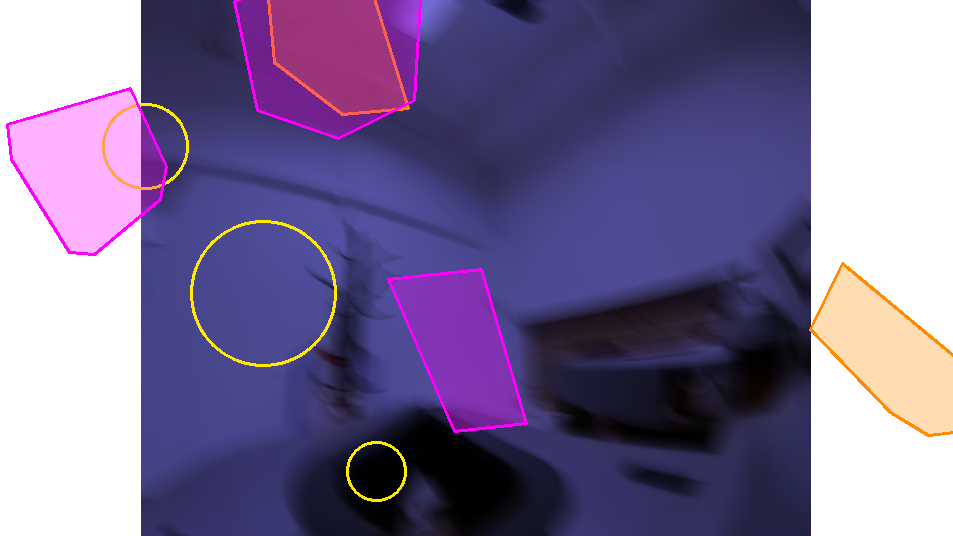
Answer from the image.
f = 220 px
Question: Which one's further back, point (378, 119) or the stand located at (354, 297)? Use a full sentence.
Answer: Between point (378, 119) and the stand located at (354, 297), the object deeper in the scene is point (378, 119).

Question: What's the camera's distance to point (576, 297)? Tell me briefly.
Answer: Point (576, 297) sits 1.66 m from the camera.

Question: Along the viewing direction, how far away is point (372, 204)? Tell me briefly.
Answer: The distance between the lens and point (372, 204) is 1.46 m.

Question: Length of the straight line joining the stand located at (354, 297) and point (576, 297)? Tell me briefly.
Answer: The stand located at (354, 297) and point (576, 297) are 1.50 m apart.

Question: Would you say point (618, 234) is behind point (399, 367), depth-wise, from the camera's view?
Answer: yes

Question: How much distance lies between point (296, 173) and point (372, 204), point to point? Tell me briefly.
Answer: The 3D distance between point (296, 173) and point (372, 204) comes to 0.56 m.

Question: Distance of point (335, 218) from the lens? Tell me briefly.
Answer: The z-distance from the camera to point (335, 218) is 1.27 m.

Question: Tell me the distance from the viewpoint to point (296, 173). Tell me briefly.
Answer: The z-distance from the camera to point (296, 173) is 1.11 m.

